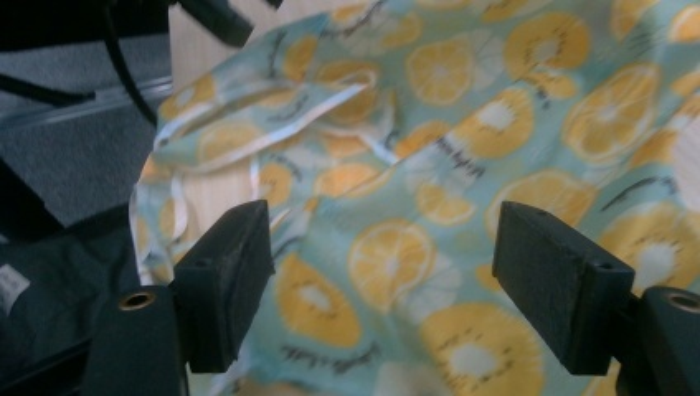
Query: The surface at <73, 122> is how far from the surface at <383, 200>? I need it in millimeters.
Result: About 1159 mm, straight-line.
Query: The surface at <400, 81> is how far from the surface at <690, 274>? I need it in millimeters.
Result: About 195 mm, straight-line.
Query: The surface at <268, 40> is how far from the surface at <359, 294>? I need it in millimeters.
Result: About 193 mm, straight-line.
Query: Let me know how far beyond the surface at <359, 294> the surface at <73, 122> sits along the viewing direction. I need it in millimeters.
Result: That's about 816 mm.
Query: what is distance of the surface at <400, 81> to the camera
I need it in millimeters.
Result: Somewhere near 261 mm.
